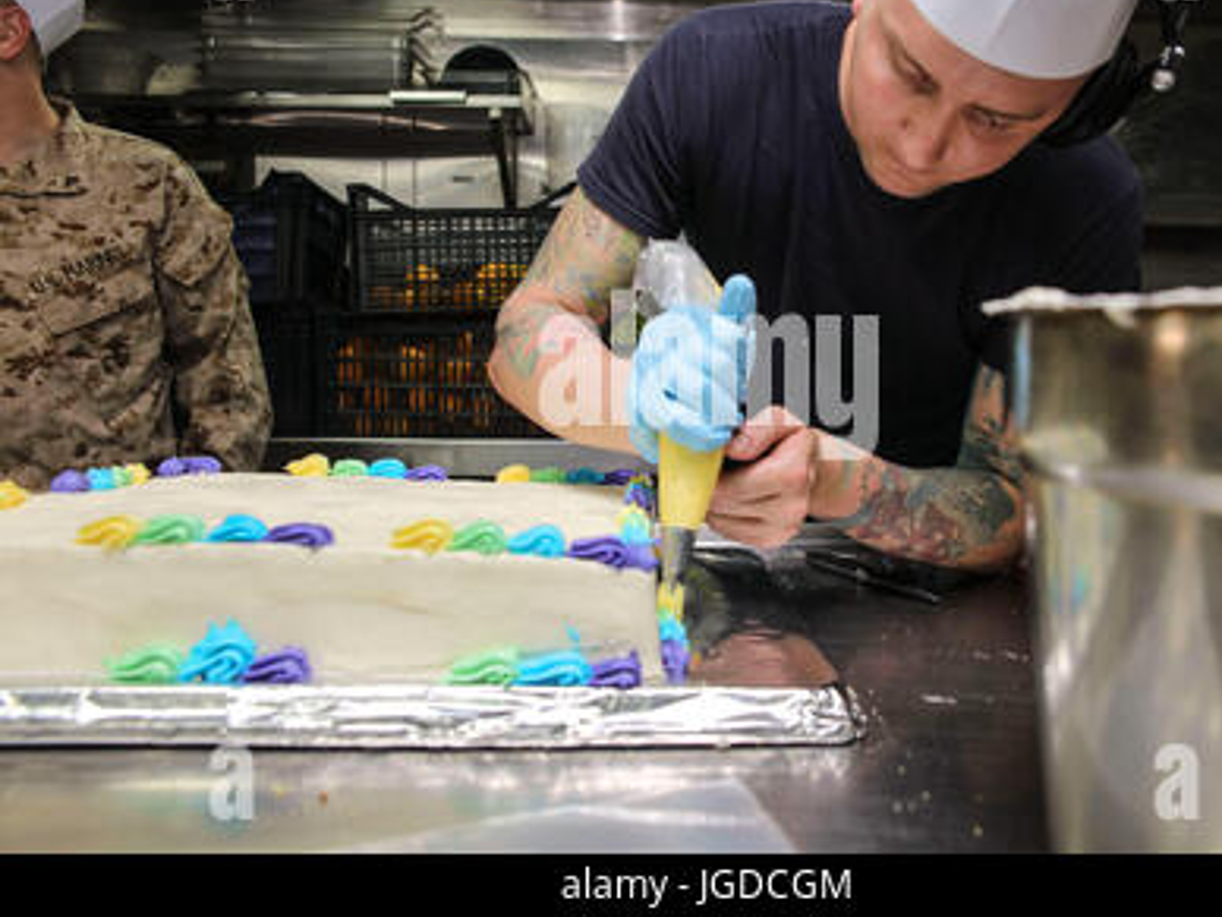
Estimate the camera's range to the blue latex glove. Answer in m. Number only.
0.973

Given the black plastic crate at [411, 379] and the piping bag, return the one farther from the camera.
black plastic crate

Distance of the piping bag at [678, 461] relative to the black plastic crate at [411, 379]? Answer in m. Number only.
1.228

In three-dimensional space, how far apart are the blue latex glove at [694, 373] and the spot at pixel [177, 578]? Answer in m. Number only.
0.423

Please report the distance between the lens and the spot at pixel [159, 584]. Answer in m. Number only.
0.946

What's the depth to the spot at pixel [96, 70]? Answer in m. Number only.
2.518

Range to the spot at pixel [177, 578]? Answer in m. Number only.
0.946

What's the camera depth reading for the spot at pixel [612, 171]? Answer in m. Number only.
1.249

